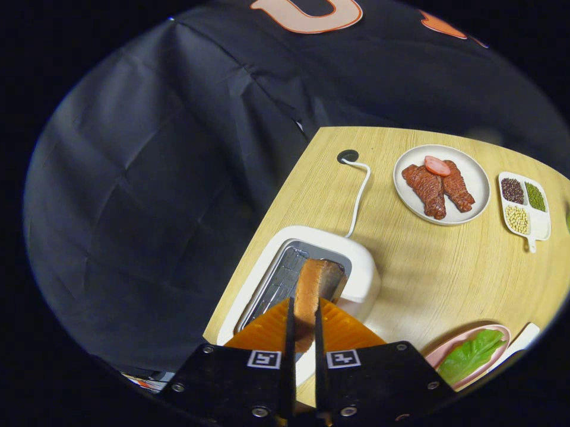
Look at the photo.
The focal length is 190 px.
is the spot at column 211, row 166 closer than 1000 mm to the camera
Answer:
Yep.
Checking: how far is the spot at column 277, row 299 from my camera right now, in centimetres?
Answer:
Depth: 18.7 cm.
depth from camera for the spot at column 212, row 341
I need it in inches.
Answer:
The camera is 14.9 in from the spot at column 212, row 341.
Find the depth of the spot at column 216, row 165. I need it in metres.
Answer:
Depth: 0.750 m.
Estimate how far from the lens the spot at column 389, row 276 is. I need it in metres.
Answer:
0.277 m from the camera.
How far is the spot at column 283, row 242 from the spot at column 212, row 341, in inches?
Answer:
My estimate is 16.9 in.
